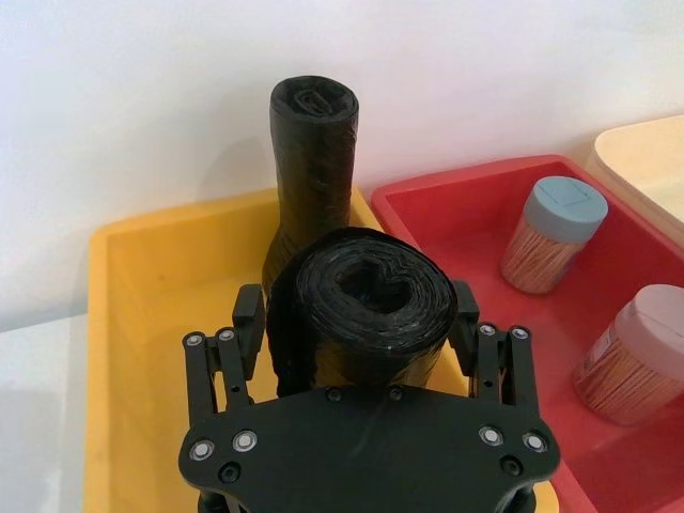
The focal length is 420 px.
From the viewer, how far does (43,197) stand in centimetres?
26.2

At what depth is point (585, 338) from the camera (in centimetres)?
32.2

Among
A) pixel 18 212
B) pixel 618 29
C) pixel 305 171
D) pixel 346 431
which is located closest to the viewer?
pixel 346 431

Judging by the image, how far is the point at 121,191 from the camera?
10.96 inches

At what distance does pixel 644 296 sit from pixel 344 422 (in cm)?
21.4

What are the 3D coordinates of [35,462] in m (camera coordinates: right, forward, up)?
(-0.175, 0.238, -0.117)

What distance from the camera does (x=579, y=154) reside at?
0.411 metres

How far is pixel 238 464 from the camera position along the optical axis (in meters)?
0.103

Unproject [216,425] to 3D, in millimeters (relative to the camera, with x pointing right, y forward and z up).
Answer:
(-33, 111, -45)

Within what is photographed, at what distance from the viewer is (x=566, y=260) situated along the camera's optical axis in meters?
0.316

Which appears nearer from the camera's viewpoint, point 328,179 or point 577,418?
point 328,179

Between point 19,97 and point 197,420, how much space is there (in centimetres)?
20.6

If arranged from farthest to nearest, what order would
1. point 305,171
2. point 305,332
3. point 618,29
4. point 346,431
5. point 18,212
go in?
point 618,29
point 18,212
point 305,171
point 305,332
point 346,431

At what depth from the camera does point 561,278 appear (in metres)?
0.339

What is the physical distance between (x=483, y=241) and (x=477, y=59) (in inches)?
6.40

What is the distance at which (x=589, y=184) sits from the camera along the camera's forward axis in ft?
1.116

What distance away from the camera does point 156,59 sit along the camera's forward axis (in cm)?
22.6

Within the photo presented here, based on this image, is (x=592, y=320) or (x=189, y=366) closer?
(x=189, y=366)

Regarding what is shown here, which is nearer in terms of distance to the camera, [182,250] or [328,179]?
[328,179]

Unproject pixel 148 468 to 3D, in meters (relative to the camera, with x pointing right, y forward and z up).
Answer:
(-0.104, 0.224, -0.113)

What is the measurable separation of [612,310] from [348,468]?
1.062 ft

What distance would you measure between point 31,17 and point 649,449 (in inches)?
16.53

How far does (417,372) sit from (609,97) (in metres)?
0.364
